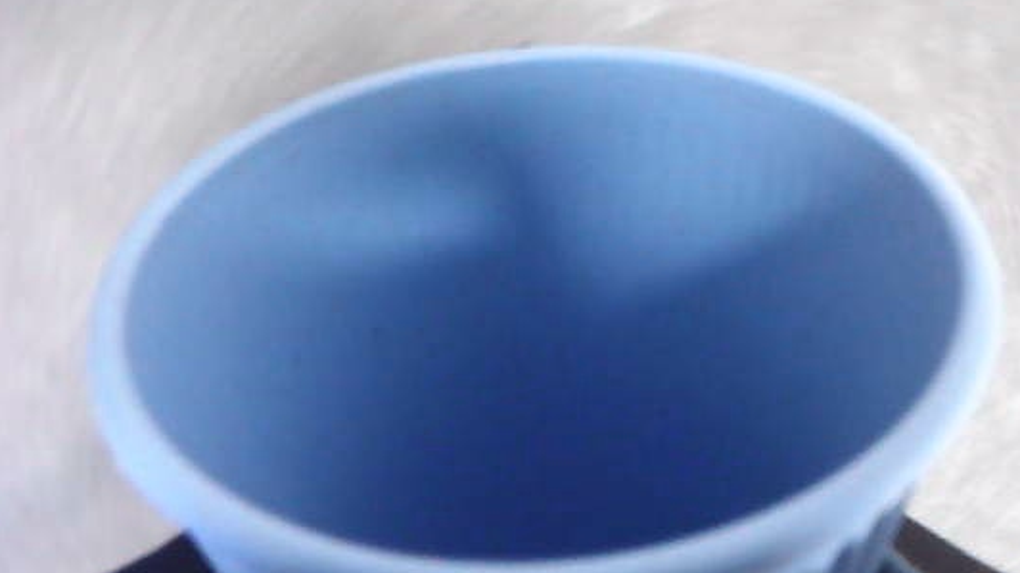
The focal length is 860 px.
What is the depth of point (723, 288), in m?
0.12
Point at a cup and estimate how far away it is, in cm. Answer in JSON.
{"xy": [543, 374], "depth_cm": 14.0}
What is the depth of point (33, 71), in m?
0.17
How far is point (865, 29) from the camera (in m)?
0.33
